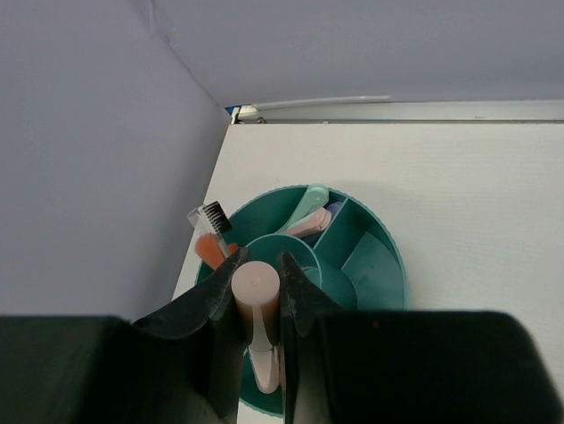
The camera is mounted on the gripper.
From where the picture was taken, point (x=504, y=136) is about 301 mm away.
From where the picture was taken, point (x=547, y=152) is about 284 mm away.
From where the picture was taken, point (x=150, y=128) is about 374 mm away.
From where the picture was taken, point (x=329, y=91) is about 391 mm away.
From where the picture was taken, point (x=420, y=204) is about 309 mm away.
